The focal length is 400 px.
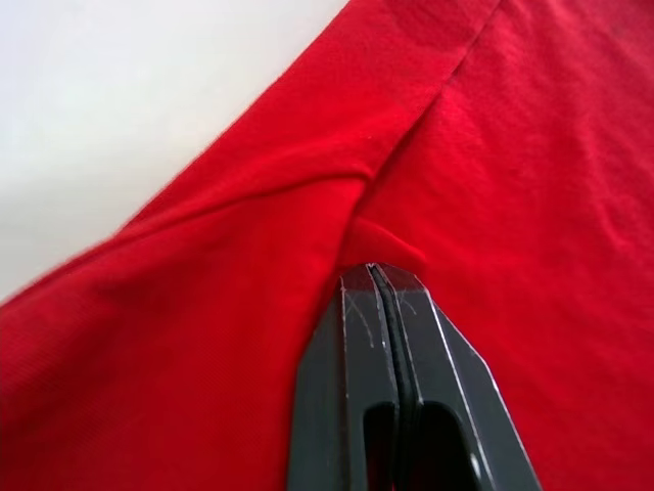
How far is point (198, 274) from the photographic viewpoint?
88mm

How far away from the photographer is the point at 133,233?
0.299ft

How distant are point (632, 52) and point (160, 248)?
17.9cm

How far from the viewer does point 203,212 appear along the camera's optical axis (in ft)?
0.31

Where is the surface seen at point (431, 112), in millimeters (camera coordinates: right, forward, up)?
(31, 119, 39)

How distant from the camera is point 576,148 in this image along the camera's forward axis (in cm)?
12.1

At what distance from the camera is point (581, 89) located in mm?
134

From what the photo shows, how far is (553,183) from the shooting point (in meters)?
0.12

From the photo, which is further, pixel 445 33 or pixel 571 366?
pixel 445 33

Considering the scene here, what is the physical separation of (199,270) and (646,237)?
0.12 metres

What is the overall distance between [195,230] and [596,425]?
0.10 metres

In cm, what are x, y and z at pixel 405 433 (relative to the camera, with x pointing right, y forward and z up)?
(1.1, 5.7, -2.7)

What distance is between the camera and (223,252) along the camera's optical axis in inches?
3.59

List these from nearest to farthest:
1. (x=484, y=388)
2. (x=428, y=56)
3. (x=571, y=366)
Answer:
1. (x=484, y=388)
2. (x=571, y=366)
3. (x=428, y=56)

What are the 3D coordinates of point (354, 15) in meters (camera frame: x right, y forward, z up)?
(0.009, 0.134, 0.077)

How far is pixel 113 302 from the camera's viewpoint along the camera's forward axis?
3.08 inches

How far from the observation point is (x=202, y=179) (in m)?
0.10

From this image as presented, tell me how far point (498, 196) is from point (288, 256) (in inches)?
2.42

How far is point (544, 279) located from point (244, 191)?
3.09 inches

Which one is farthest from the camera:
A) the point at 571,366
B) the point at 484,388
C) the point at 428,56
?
the point at 428,56

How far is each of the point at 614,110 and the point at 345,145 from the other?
0.318 feet

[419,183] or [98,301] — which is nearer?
[98,301]

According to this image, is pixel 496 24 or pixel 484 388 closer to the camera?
pixel 484 388
